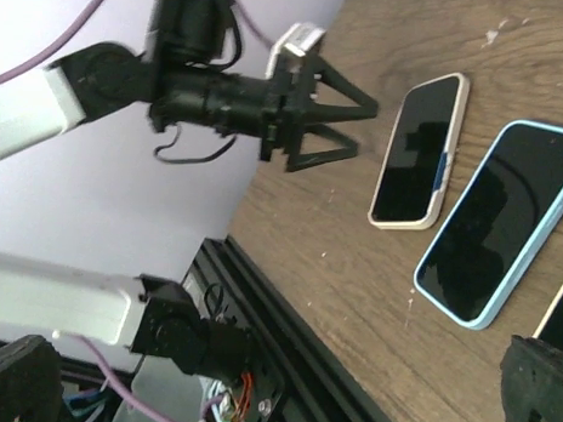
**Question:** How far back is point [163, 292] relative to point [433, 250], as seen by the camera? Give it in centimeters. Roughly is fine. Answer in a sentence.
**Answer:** Along the viewing axis, point [163, 292] lies beyond point [433, 250] by 11 centimetres.

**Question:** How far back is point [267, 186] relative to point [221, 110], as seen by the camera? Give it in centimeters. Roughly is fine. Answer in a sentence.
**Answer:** Along the viewing axis, point [267, 186] lies beyond point [221, 110] by 27 centimetres.

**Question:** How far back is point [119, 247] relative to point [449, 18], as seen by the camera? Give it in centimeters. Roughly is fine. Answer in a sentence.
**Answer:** Along the viewing axis, point [119, 247] lies beyond point [449, 18] by 29 centimetres.

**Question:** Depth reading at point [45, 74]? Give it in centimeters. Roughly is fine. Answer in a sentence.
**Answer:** Measured from the camera, point [45, 74] is 37 centimetres away.

